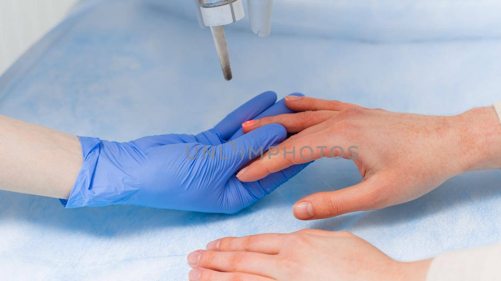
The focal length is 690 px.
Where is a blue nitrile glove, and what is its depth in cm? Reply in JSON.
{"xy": [184, 165], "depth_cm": 51.4}
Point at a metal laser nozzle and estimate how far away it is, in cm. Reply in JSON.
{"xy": [222, 50], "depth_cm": 49.3}
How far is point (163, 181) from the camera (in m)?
0.505
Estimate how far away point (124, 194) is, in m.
0.499
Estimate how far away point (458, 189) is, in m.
0.512
